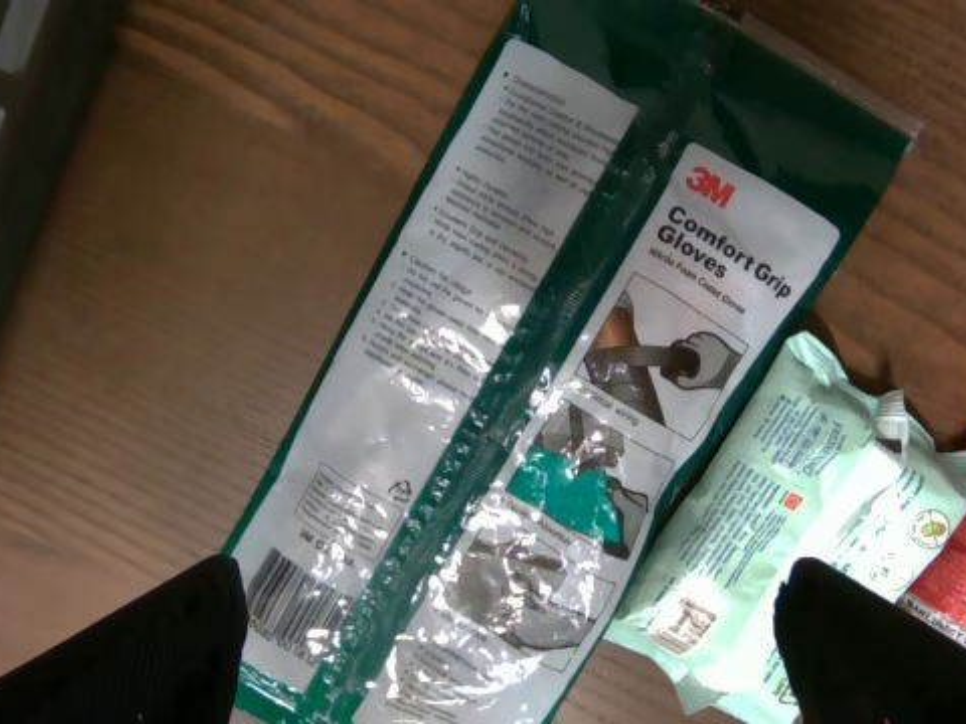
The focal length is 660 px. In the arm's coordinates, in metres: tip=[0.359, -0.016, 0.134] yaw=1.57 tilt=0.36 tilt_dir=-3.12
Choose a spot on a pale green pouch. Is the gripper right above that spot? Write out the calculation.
Pale green pouch: at (830, 485)
Spot straight below the gripper: (507, 425)
Error right in the image ~ 0.106 m
Error up in the image ~ -0.017 m
Image right, in the arm's axes = (cos(yaw), sin(yaw)) = (cos(1.57), sin(1.57)) = (0.001, 1.000)
Image up, in the arm's axes = (-sin(yaw), cos(yaw)) = (-1.000, 0.001)
Move = error right * image right + error up * image up = 0.106 * (0.001, 1.000) + (-0.017) * (-1.000, 0.001) = (0.017, 0.106) m
Target = tip + move = (0.359, -0.016) + (0.017, 0.106) = (0.376, 0.090) m
Distance to move = sqrt(0.017**2 + 0.106**2) = 0.107 m
Lined up (within 0.02 m)? 0.107 >= 0.02, so no
